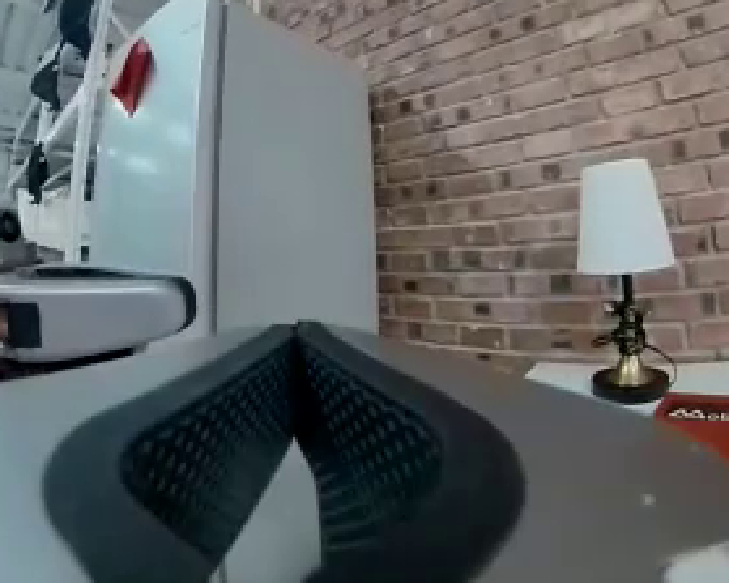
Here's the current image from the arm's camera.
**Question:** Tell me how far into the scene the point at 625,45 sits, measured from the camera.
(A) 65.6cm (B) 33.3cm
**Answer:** (A) 65.6cm

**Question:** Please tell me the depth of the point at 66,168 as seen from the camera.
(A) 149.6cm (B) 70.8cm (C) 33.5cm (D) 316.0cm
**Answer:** (A) 149.6cm

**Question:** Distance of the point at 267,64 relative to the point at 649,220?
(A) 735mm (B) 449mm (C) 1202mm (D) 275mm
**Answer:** (A) 735mm

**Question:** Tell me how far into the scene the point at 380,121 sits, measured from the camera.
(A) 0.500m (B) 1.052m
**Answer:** (B) 1.052m

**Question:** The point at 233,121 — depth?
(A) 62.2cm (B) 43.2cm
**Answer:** (A) 62.2cm

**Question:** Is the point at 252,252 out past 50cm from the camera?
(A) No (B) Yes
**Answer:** (B) Yes

